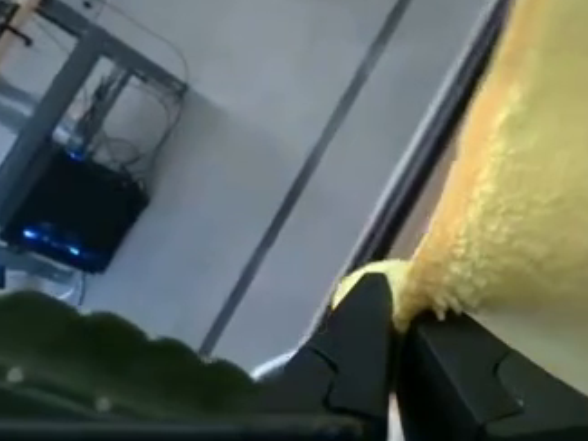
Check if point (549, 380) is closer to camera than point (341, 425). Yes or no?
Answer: No.
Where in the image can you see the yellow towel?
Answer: (424, 297)
